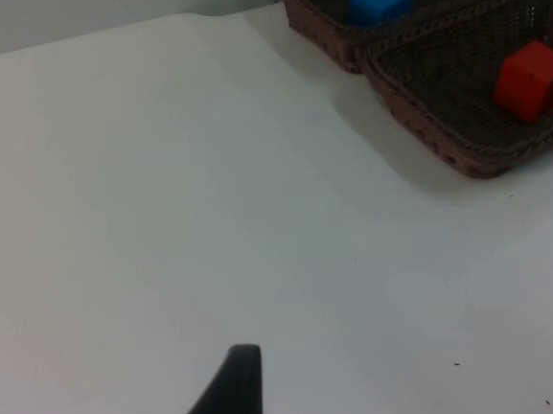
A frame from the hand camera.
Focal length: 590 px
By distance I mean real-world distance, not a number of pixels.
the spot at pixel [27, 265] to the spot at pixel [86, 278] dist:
5 cm
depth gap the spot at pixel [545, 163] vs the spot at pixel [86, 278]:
7 cm
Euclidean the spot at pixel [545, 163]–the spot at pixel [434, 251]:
16 cm
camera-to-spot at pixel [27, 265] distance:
50 cm
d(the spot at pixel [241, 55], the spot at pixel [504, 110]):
30 cm
